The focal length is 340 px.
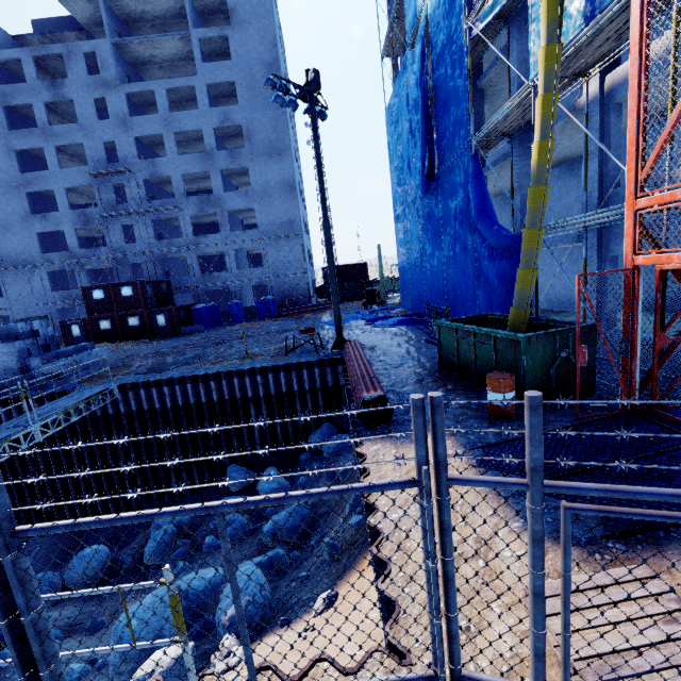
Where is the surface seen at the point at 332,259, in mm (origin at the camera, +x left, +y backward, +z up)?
(342, -14602, 3491)

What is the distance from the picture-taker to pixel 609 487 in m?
1.36

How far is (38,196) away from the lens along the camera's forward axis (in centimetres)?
3703

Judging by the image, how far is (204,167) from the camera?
35062 mm

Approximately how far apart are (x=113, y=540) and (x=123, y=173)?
114ft

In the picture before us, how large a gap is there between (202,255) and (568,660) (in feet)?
156

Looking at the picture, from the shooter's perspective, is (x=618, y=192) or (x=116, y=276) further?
(x=116, y=276)

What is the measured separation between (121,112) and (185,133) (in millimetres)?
5854

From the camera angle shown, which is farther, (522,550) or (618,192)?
(618,192)

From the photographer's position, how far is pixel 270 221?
3622cm

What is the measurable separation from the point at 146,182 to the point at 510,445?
4304 cm

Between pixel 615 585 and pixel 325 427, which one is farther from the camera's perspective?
pixel 325 427

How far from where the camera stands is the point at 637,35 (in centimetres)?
516

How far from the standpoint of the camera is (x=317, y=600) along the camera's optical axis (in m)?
5.36

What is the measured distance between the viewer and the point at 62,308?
1510 inches

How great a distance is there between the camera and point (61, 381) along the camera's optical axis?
14.9 m

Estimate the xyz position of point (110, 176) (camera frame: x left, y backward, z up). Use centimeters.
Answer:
(2360, -3488, 1684)

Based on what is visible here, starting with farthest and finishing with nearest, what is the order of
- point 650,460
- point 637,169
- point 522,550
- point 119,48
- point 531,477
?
point 119,48 → point 637,169 → point 650,460 → point 522,550 → point 531,477

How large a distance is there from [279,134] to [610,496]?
40.5 m

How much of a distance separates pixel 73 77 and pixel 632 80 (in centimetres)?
4669

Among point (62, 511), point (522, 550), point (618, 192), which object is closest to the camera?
point (522, 550)

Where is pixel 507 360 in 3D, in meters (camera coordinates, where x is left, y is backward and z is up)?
(-3.80, -7.77, -0.45)

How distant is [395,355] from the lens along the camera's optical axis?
1373cm
